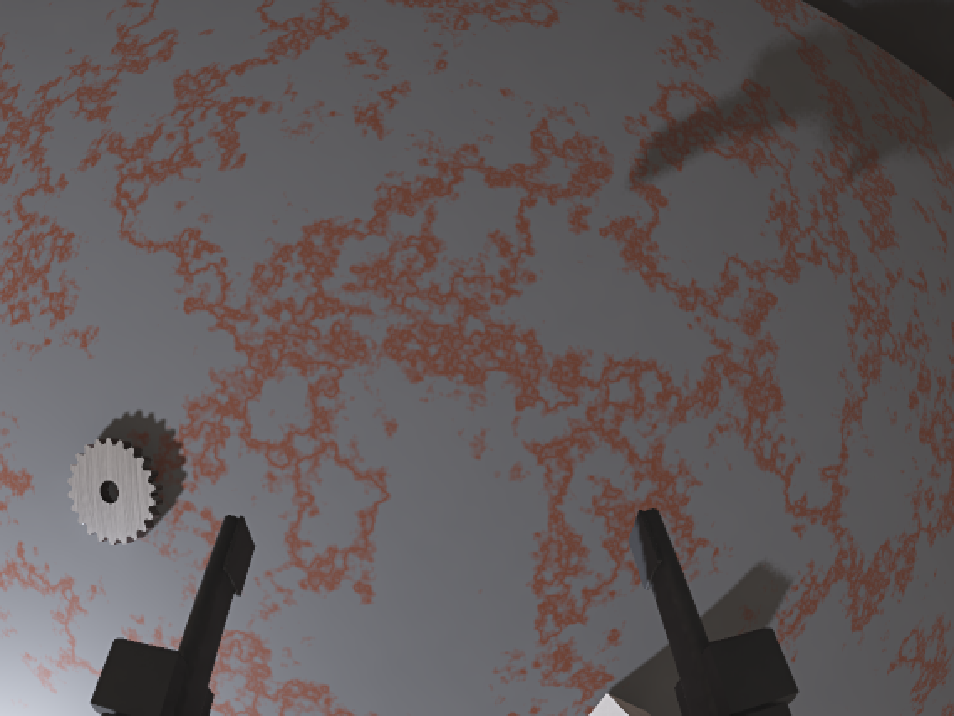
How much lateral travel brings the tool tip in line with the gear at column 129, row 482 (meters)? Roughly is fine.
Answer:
Just about 0.12 m left.
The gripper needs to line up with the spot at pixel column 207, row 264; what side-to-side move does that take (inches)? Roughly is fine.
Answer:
About 4 in left.
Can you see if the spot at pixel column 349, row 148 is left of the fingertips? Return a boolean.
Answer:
true
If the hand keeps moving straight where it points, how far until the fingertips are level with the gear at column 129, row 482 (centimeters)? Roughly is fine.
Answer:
I'd say 5 cm.
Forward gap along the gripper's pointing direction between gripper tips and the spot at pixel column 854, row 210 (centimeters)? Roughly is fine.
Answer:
16 cm or so.
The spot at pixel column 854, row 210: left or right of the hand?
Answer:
Should be right.
